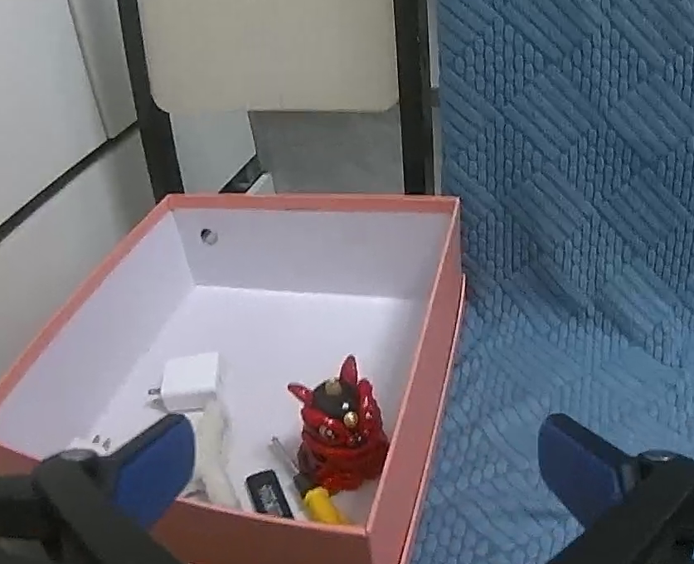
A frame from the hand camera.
[INFO] blue quilted cover visible: Yes
[INFO] the point at column 55, row 139 distance from lens: 0.68 m
[INFO] camera proximity the point at column 12, row 337 vs the point at column 375, row 93: The point at column 375, row 93
